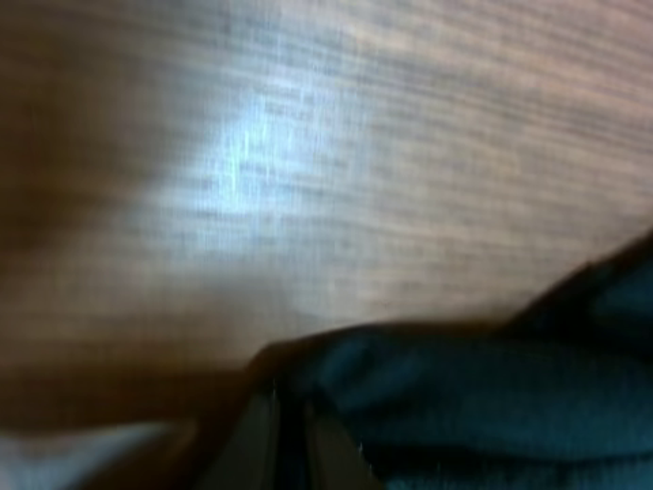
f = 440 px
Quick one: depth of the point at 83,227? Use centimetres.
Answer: approx. 7.5 centimetres
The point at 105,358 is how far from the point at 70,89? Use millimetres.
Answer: approx. 49 millimetres
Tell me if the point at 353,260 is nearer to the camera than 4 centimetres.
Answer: no
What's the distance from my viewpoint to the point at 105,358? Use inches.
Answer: approx. 3.2 inches
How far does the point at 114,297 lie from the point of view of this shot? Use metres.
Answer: approx. 0.080 metres
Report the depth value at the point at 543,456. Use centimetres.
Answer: approx. 10.9 centimetres
